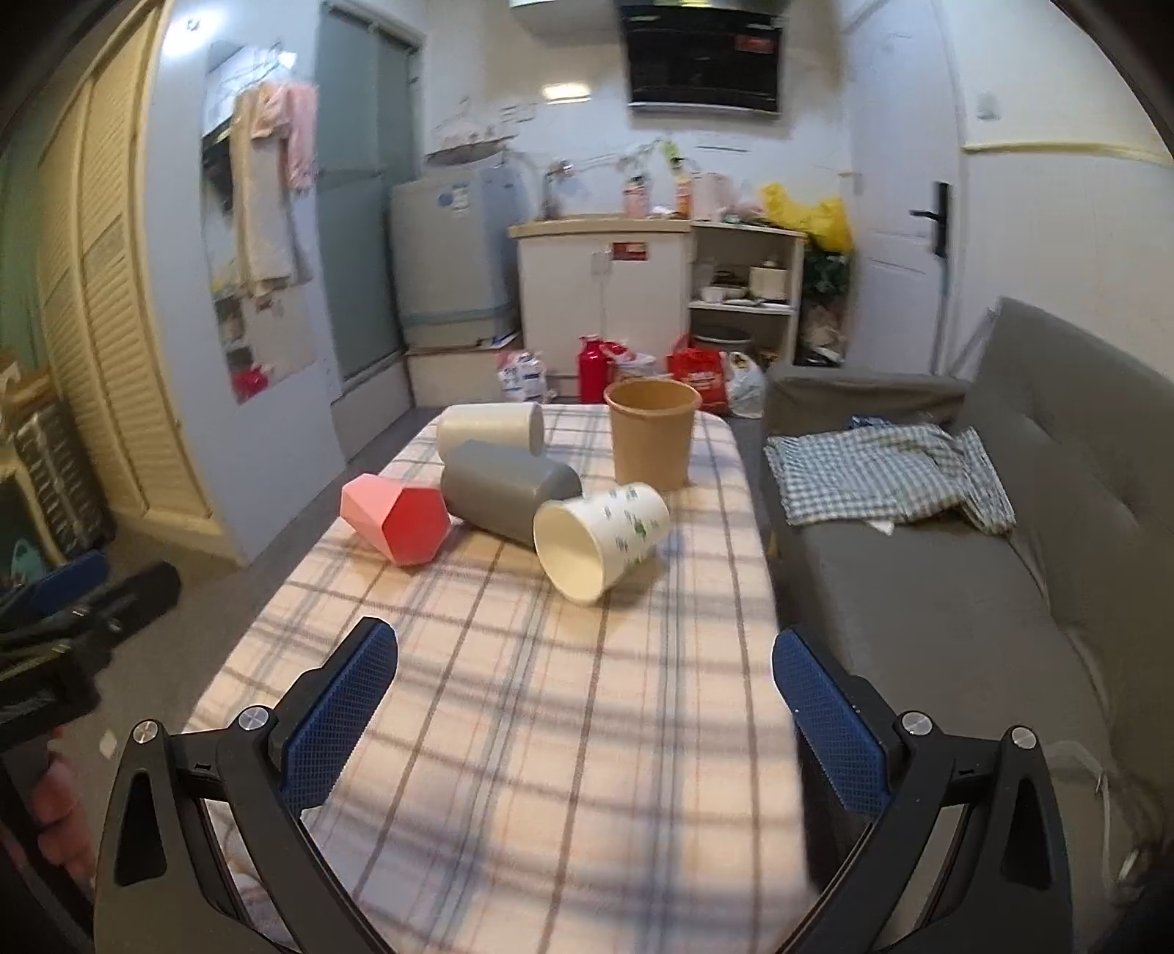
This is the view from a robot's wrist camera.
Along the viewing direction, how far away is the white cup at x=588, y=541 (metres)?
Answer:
0.292
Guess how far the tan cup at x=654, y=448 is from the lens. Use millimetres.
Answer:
396
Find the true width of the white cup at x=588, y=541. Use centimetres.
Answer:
6.1
